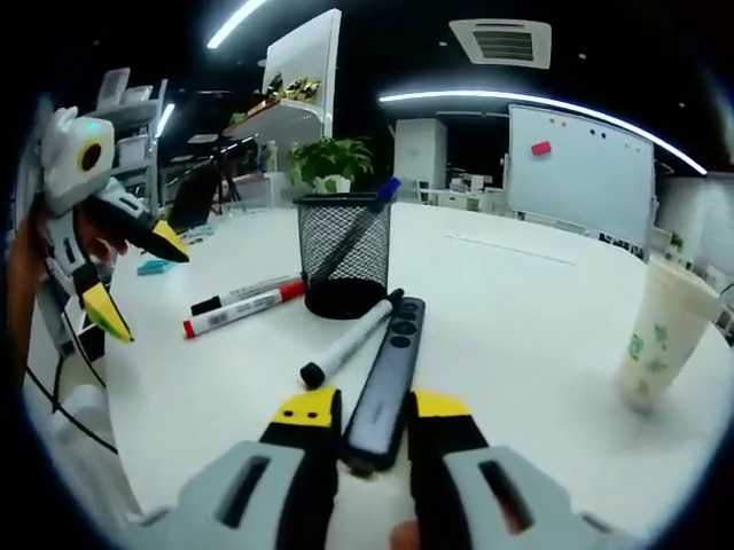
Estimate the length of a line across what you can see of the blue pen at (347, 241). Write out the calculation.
Actual size ≈ 10.2 cm
Endpoints: (317, 279), (397, 179)
Apparent size = √((397 − 317)² + (279 − 179)²) = 128 px
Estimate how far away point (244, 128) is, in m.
1.125
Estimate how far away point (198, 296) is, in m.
0.221
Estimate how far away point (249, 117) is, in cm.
96.8
